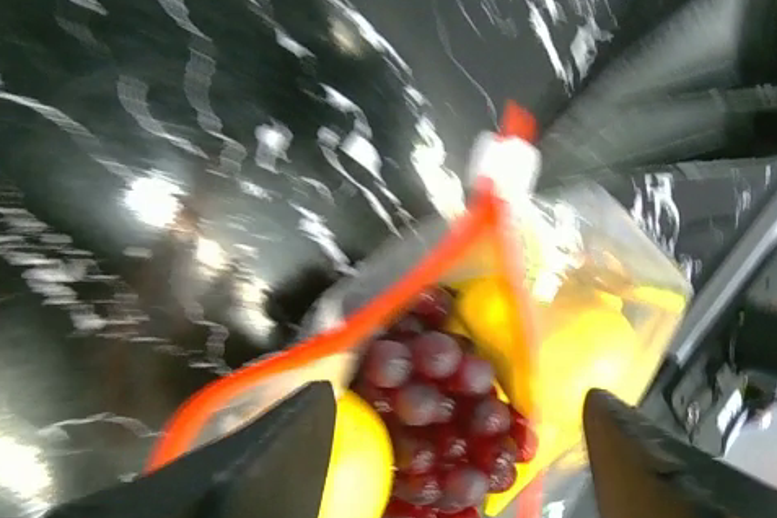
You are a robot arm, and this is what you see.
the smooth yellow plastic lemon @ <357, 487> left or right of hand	left
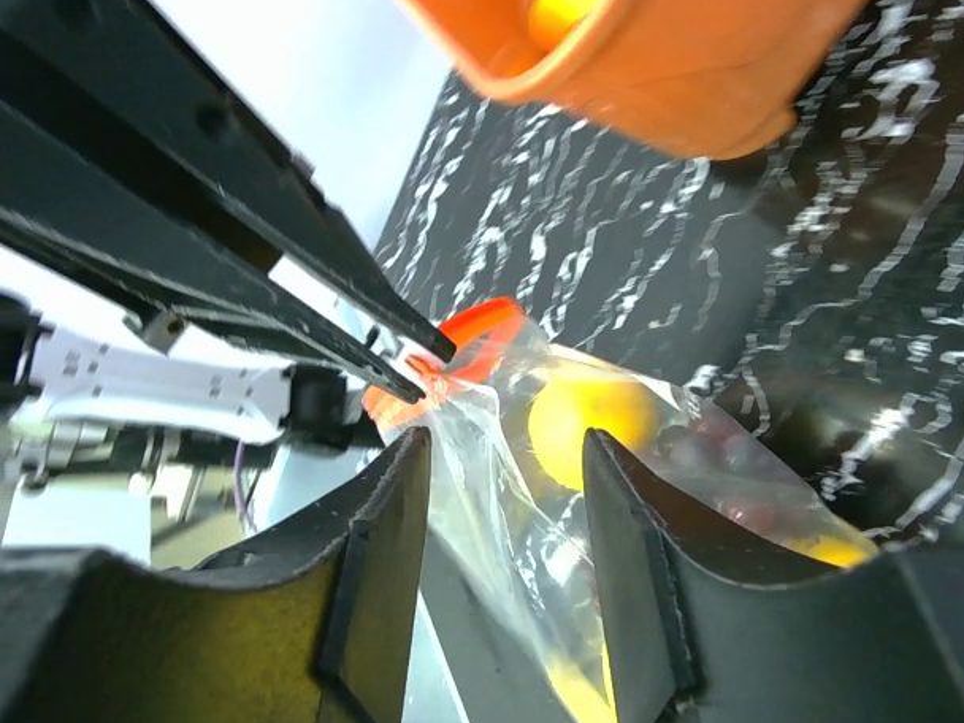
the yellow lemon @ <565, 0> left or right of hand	right
